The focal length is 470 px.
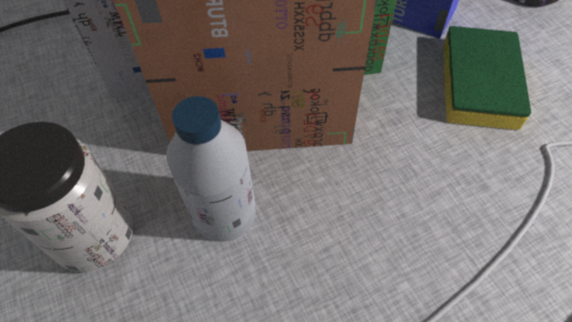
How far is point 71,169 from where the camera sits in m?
0.313

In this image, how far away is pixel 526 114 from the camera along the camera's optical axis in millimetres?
448

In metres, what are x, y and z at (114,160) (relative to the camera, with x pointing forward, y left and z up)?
(0.460, 0.163, 0.001)

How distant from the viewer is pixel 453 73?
18.74 inches

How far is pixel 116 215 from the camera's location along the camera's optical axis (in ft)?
1.237

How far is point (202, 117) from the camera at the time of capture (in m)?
0.307

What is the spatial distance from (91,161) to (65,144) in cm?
2.2

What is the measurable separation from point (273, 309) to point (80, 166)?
181mm

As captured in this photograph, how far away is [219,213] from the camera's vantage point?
366 millimetres

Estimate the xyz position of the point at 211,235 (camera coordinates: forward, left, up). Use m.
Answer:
(0.404, 0.063, -0.063)

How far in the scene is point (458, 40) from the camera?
1.644ft

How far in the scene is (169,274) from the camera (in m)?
0.398

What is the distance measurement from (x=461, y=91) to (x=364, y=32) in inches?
6.62

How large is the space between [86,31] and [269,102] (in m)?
0.176

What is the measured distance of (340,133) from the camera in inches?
17.64

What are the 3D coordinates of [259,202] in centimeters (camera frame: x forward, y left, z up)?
(43.2, 2.4, -3.8)
